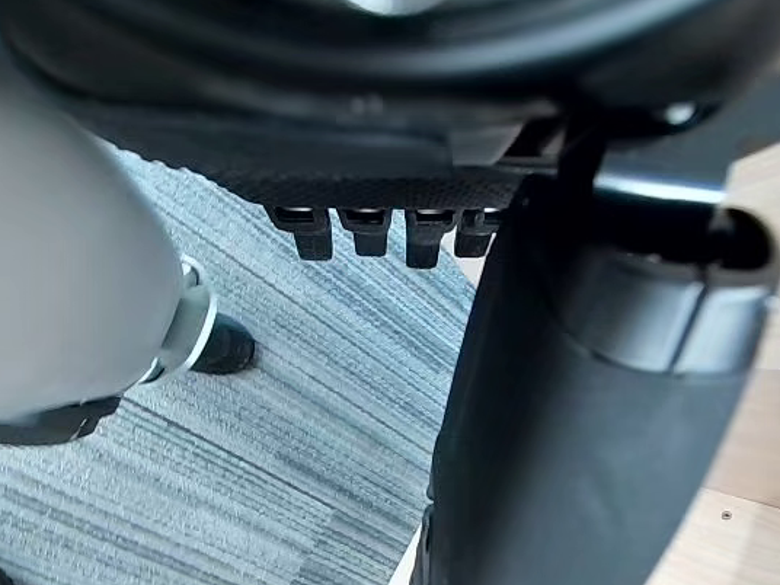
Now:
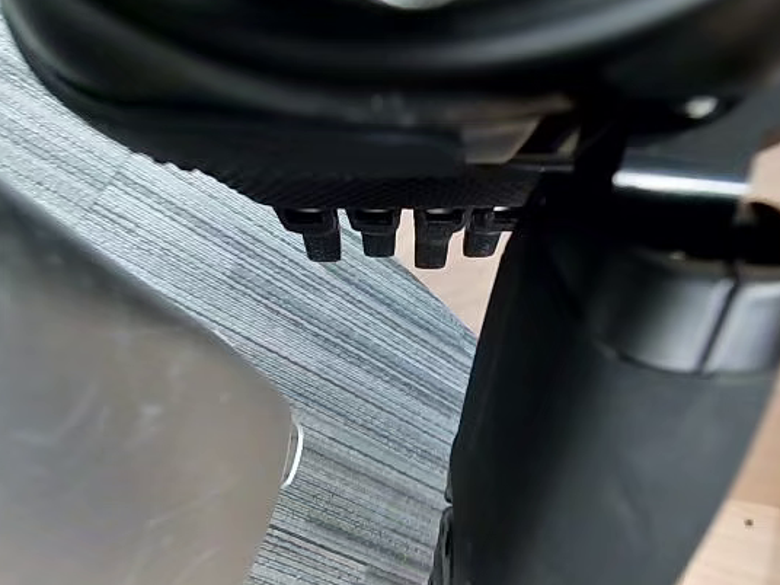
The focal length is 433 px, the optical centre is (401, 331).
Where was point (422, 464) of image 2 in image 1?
[403, 416]
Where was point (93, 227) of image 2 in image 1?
hidden
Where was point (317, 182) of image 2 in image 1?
on the gripper
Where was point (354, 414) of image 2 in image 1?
[338, 355]
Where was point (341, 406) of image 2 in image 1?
[325, 345]
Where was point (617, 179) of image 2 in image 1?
moved
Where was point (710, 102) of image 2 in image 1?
moved
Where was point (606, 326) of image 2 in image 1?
on the gripper
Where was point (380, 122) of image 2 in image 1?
on the gripper
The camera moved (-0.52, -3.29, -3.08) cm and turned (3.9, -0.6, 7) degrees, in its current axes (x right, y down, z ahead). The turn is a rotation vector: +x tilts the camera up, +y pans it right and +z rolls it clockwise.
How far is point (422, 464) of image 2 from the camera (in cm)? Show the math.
Same point in image 1: (403, 416)
Lens distortion: small
With the camera's turn undone = (403, 416) rotated by (-3.9, 0.6, -7) degrees = (420, 446)
Shift in y = 446 − 464 = -18 px
Pixels from centre = 446 − 331 = 115 px
Depth = (focal length × move down − pixels from centre × move ahead) ÷ shift = (433 × (-3.29) − 115 × (-3.08)) ÷ (-18) = (-1424.57 − (-354.2)) ÷ (-18) = -1070.37 ÷ (-18) = 59.5 cm
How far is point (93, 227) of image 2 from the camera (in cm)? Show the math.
Same point in image 1: hidden, so can't triangulate
Estimated depth ≈ 46.4 cm
